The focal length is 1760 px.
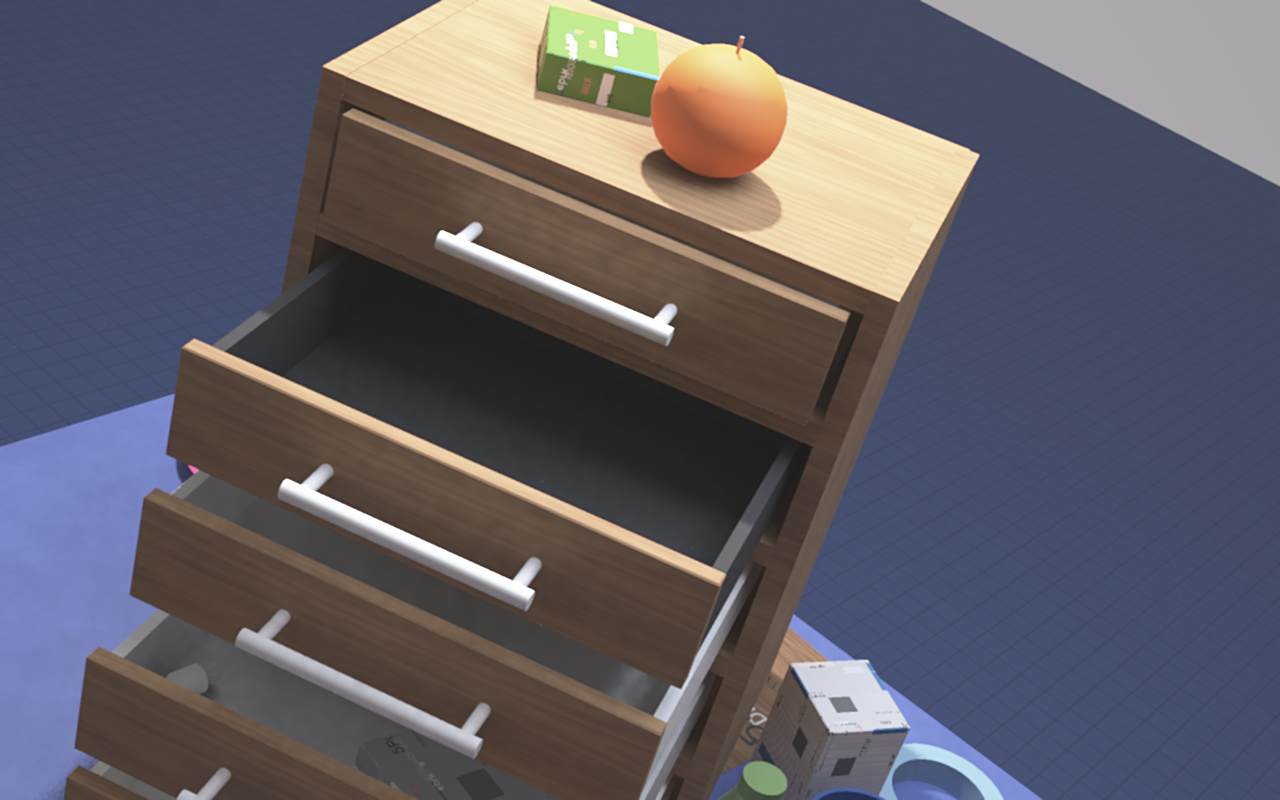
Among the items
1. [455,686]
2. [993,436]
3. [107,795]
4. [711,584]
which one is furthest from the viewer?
[993,436]

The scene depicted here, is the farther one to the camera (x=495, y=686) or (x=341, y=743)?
(x=341, y=743)

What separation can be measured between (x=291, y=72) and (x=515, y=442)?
3374 mm

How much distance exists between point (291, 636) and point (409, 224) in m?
0.251

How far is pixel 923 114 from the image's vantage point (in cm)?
519.9

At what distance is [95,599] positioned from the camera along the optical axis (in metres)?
1.300

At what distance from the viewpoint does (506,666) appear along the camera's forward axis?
0.945 meters

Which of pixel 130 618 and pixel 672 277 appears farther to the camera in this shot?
pixel 130 618

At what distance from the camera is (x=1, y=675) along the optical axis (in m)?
1.213

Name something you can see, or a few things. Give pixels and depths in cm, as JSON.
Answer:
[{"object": "plug", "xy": [197, 676], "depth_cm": 108.1}]

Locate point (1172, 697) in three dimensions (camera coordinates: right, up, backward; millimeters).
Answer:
(930, -520, -3073)

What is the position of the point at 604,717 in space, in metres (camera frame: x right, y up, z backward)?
(-0.019, -0.169, -0.937)

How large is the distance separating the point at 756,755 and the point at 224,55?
3.329 metres

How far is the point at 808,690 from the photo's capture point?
123.3cm

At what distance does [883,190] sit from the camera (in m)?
1.100

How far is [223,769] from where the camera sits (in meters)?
0.995

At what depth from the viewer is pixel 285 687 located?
111.8cm

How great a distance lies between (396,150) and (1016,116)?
462.4cm
